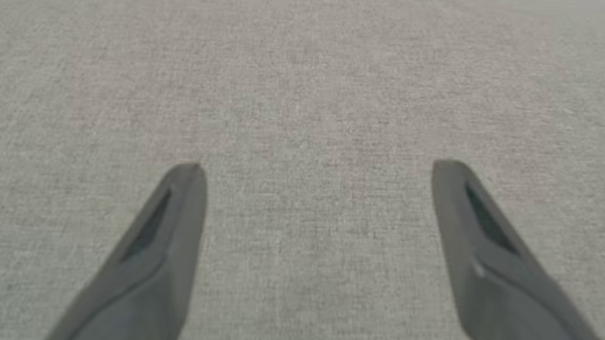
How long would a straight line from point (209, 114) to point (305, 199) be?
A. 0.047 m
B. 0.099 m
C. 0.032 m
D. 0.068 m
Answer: D.
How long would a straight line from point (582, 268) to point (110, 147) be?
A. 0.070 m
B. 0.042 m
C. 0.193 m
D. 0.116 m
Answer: C.
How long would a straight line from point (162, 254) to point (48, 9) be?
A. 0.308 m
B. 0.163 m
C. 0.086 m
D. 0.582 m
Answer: A.
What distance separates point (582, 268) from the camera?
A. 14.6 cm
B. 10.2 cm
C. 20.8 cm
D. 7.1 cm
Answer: C.
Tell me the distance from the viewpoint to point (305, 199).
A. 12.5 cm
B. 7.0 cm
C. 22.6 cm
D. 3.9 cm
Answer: C.
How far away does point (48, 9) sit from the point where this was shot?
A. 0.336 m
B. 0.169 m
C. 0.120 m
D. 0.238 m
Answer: A.
